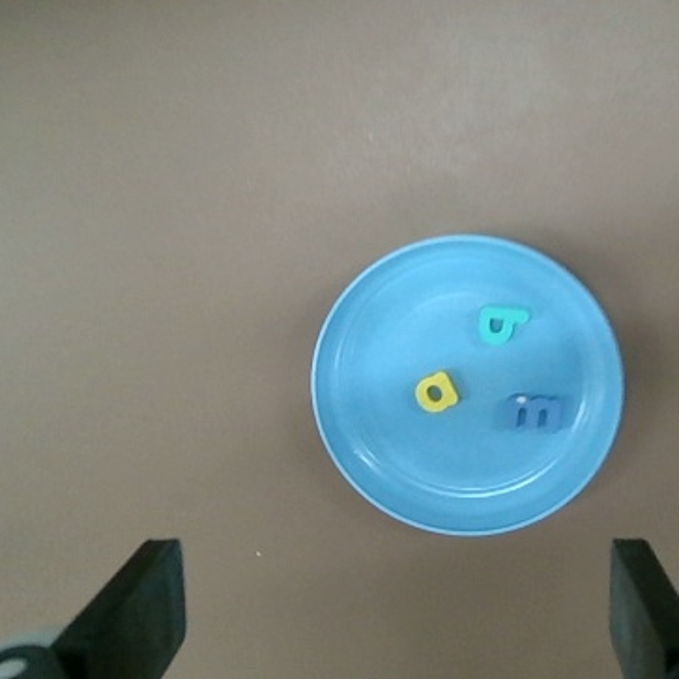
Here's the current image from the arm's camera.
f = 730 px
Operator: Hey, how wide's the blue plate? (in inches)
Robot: ~7.7 inches
